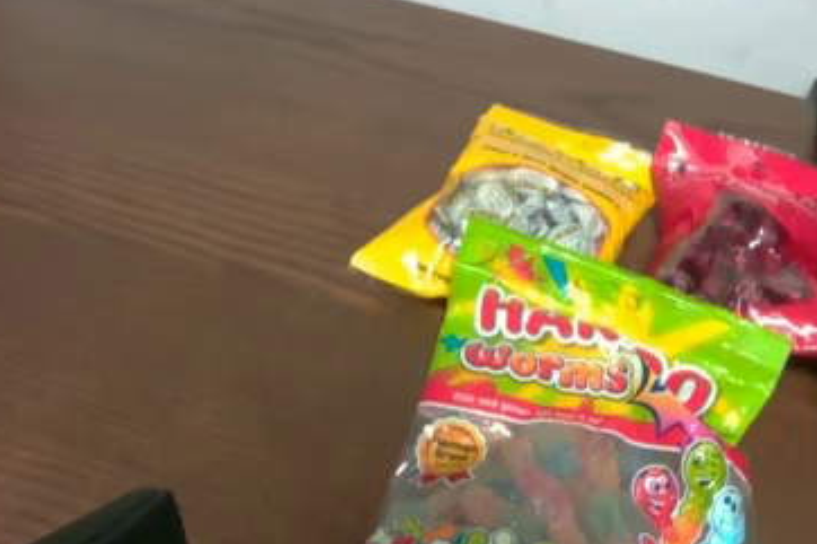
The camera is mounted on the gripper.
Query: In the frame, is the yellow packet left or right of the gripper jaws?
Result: Right
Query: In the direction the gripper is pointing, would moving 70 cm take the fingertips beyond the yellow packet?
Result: Yes
